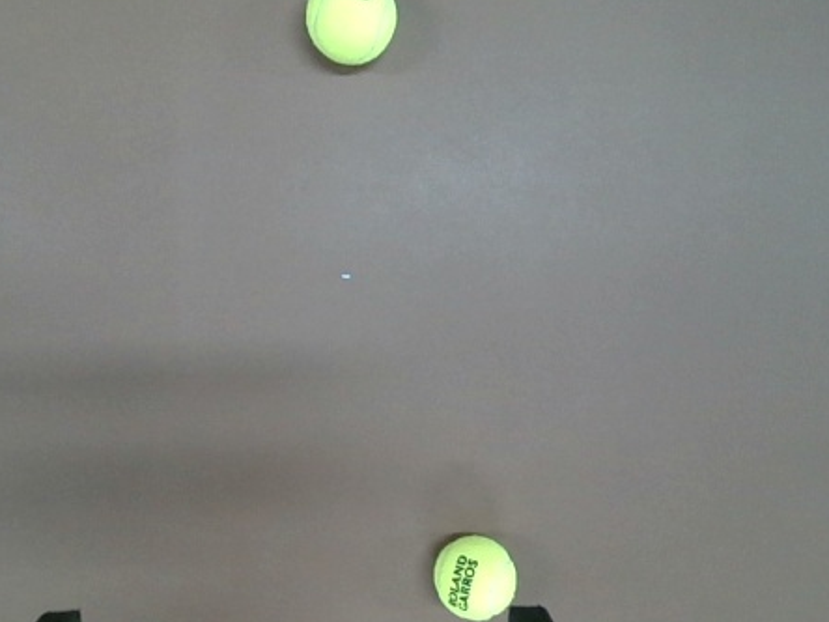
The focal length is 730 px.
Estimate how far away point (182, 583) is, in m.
0.647
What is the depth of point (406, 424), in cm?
62.5
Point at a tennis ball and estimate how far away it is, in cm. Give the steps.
Pixel: (350, 6)
Edges: (307, 15), (396, 15)
Size in the image = 396 − 307 = 89 px
True size ≈ 6.6 cm
Depth = focal length × true size / size in the image = 730 × 6.6 / 89 = 54.1 cm
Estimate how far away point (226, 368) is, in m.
0.619
